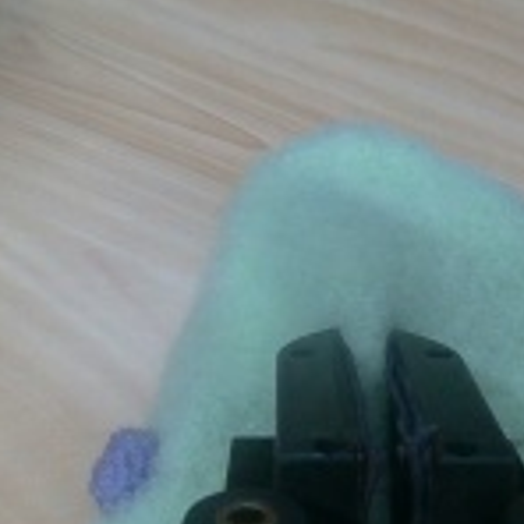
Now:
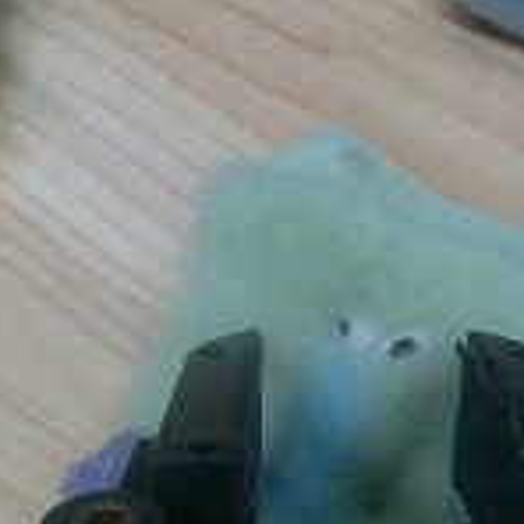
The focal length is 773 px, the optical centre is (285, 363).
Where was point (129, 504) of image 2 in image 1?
on the gripper
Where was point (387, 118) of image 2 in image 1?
out of view
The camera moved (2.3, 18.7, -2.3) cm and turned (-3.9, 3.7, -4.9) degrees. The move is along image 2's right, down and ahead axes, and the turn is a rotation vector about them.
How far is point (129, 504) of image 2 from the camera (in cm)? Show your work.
In image 1: it moves with the camera, so can't triangulate
Estimated depth ≈ 7.0 cm
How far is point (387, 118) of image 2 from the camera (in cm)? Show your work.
In image 1: out of view, so can't triangulate
Estimated depth ≈ 16.3 cm
